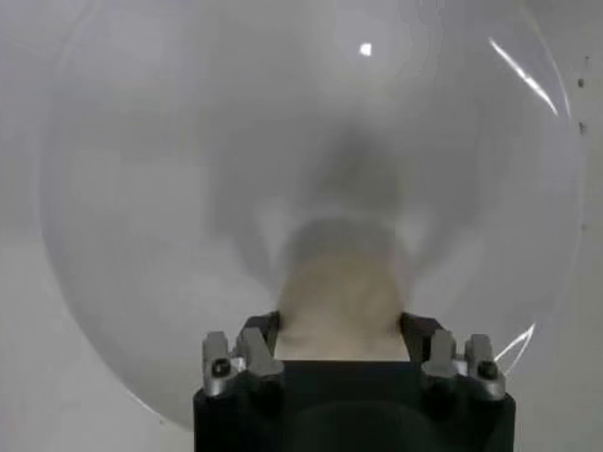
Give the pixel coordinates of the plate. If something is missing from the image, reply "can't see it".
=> (145,184)
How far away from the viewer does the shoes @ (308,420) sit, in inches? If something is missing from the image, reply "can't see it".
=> can't see it
